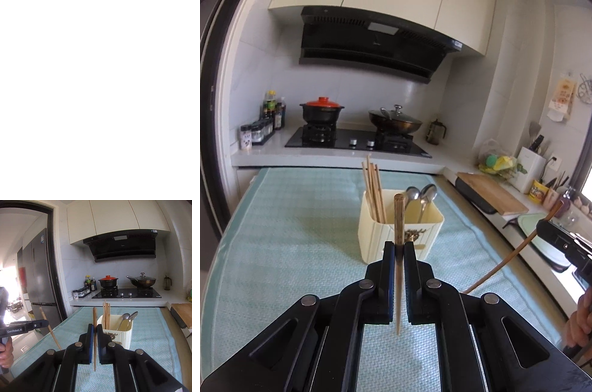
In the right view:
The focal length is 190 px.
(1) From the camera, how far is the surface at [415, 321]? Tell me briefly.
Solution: About 63 millimetres from the camera.
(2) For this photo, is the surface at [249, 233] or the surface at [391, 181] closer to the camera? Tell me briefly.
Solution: Closer: the surface at [249, 233]
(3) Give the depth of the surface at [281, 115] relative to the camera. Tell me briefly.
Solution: Around 941 millimetres.
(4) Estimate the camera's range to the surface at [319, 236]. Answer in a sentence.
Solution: The surface at [319, 236] sits about 428 millimetres away.
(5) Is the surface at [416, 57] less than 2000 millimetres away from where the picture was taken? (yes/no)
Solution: yes
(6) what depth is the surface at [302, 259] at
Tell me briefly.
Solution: Depth: 358 millimetres.
